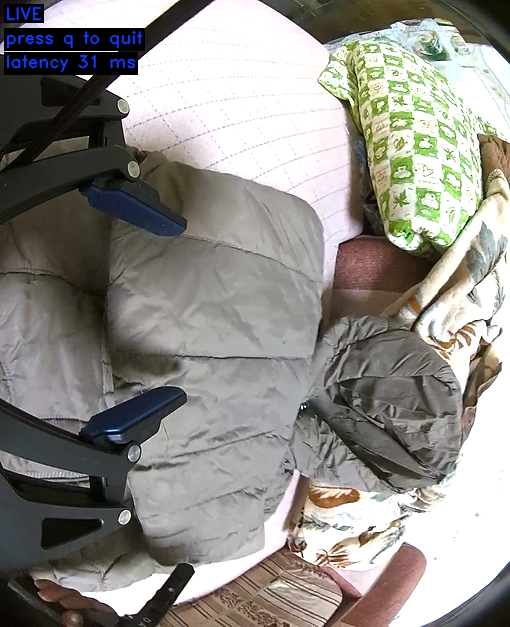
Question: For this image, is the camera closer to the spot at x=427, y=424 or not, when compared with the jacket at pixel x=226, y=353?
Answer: Nope

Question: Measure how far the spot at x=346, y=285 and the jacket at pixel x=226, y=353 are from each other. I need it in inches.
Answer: About 12.0 inches, straight-line.

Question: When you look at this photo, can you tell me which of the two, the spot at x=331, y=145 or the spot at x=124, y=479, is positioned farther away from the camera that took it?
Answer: The spot at x=331, y=145 is deeper.

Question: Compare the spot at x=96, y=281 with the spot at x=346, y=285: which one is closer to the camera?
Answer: The closer one is the spot at x=96, y=281.

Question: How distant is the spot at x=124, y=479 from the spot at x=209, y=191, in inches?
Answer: Around 6.3 inches, point to point.

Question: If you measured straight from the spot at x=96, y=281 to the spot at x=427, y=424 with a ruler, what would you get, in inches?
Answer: My estimate is 14.5 inches.

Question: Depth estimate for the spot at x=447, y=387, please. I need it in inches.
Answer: Depth: 7.9 inches.

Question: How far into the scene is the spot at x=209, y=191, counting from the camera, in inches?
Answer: That's 5.5 inches.

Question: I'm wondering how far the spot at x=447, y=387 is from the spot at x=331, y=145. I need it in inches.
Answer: Around 15.1 inches.

